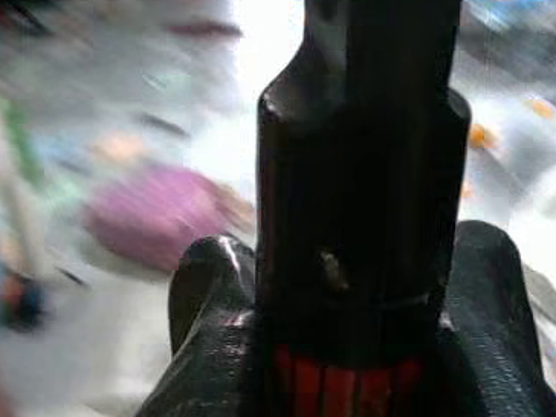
Question: Please tell me the depth of point (368, 265) as seen from the camera.
Answer: 64 millimeters.

Question: At what distance from the camera does point (365, 219) appear?
Answer: 62 millimeters.

Question: Who is nearer to the camera, point (197, 277) or point (332, 245)?
Answer: Point (332, 245).

Question: How far away does point (260, 281) sit from the point where this was shot?
Answer: 75 millimeters.

Question: the camera and point (414, 220) more than 40 millimeters apart? Answer yes or no.
Answer: Yes.

Question: What's the z-distance of point (433, 261) from the camera?
Answer: 65 millimeters.

Question: Using depth, how far is point (368, 265) from point (332, 245)?
Answer: 4 millimeters.

